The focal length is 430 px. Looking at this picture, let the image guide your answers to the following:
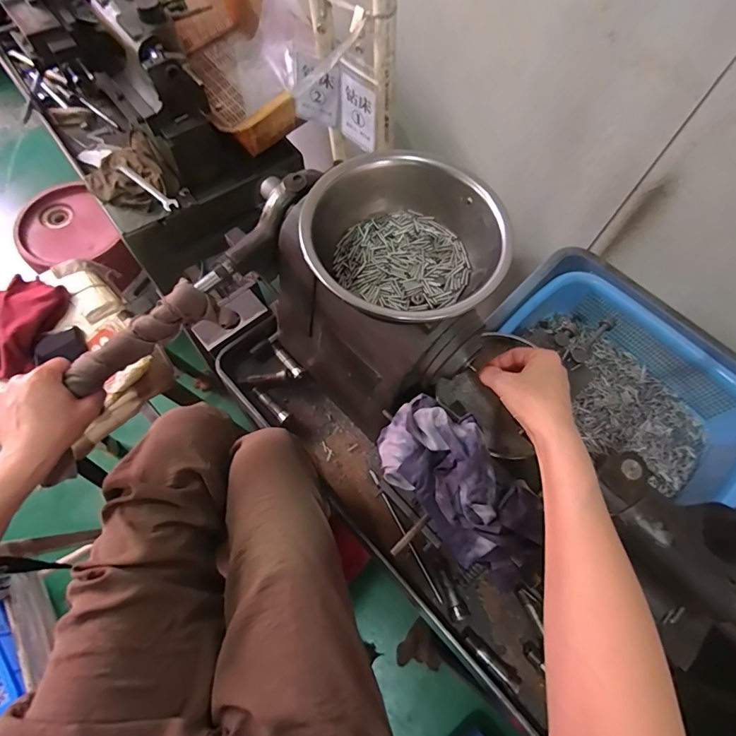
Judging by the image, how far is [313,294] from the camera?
50.2 cm

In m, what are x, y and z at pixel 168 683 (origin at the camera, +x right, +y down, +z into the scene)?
(-0.184, 0.291, 0.396)

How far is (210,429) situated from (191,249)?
0.472 metres

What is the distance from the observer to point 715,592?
0.353m

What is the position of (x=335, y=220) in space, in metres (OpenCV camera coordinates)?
(-0.032, -0.147, 0.427)

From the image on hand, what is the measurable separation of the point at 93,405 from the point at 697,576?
0.569 m

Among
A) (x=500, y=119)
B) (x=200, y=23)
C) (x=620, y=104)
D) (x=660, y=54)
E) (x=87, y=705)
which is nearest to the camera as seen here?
(x=87, y=705)

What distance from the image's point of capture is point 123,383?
2.152 ft

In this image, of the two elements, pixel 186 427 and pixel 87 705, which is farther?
pixel 186 427

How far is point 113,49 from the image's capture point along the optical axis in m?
0.779

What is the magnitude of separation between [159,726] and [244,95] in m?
1.054

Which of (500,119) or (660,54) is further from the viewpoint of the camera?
(500,119)

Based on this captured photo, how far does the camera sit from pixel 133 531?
44.1 cm

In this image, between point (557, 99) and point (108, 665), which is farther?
point (557, 99)

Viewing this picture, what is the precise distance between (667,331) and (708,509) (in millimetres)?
301

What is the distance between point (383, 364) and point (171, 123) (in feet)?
1.968

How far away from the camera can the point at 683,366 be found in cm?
60.7

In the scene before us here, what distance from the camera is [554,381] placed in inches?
14.80

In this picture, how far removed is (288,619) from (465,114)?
0.833 meters

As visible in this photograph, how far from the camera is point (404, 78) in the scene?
82.0cm

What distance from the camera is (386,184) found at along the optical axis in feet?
1.357

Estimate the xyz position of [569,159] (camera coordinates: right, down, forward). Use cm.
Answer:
(32.7, -33.7, 69.7)

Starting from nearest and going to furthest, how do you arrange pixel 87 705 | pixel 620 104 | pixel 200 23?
pixel 87 705
pixel 620 104
pixel 200 23
